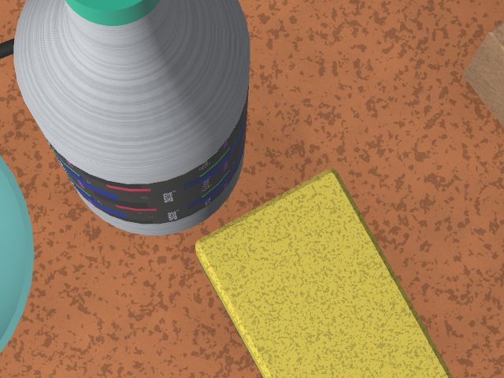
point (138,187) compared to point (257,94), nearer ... Point (138,187)
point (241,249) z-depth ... 0.72 meters
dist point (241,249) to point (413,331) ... 0.08 meters
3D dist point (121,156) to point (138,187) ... 0.05 meters
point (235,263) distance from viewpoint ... 0.71 meters
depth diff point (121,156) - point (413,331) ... -0.15 meters
